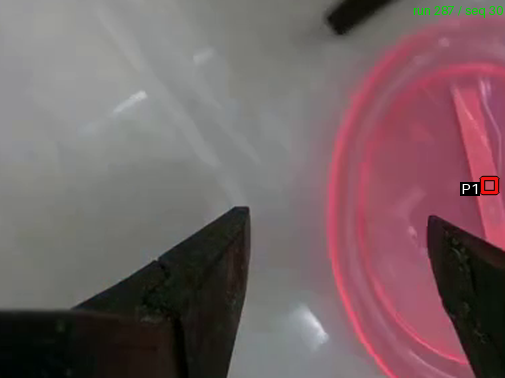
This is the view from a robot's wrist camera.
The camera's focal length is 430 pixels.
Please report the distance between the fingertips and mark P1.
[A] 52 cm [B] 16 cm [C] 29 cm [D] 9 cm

D

